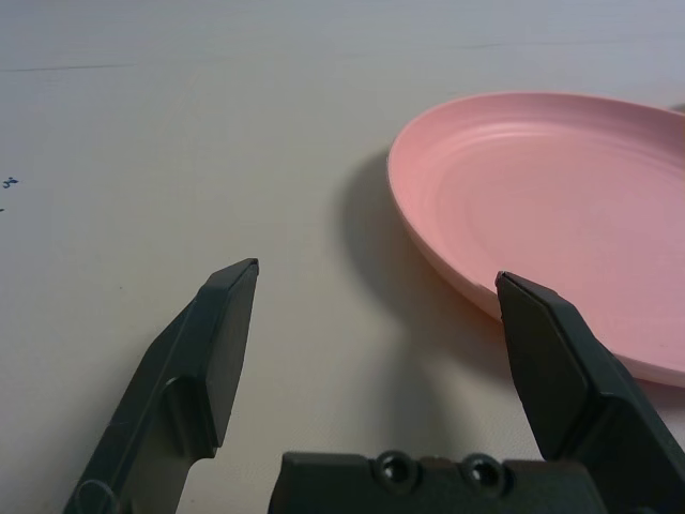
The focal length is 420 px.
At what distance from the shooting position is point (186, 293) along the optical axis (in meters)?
0.18

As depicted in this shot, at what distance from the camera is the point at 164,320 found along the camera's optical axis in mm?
169

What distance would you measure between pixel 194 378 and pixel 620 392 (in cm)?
7.9

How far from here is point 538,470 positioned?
6.1 centimetres

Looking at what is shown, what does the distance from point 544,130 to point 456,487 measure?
0.25 m

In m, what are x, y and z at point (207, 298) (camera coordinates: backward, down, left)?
(-0.098, 0.009, 0.032)

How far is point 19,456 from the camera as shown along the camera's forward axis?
128 millimetres

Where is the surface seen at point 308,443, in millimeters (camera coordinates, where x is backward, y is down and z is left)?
(-135, 59, 11)

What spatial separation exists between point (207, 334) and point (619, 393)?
8.0 centimetres

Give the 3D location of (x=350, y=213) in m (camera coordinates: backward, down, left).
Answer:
(-0.214, -0.023, -0.004)

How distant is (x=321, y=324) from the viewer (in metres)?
0.17

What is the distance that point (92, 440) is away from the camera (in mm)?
134

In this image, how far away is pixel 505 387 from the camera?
0.15 metres

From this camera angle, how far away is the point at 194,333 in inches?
3.46

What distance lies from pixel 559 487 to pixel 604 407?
2.7 cm

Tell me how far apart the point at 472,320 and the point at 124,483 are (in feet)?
0.45

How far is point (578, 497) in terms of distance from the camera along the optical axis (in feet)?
0.19
